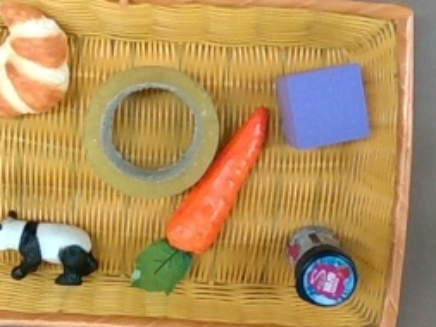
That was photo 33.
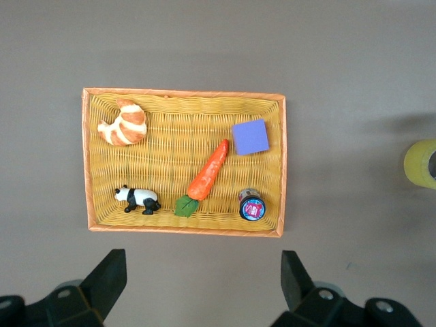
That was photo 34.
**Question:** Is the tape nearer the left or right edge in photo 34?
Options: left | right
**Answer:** right

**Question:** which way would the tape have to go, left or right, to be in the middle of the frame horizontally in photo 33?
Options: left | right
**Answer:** right

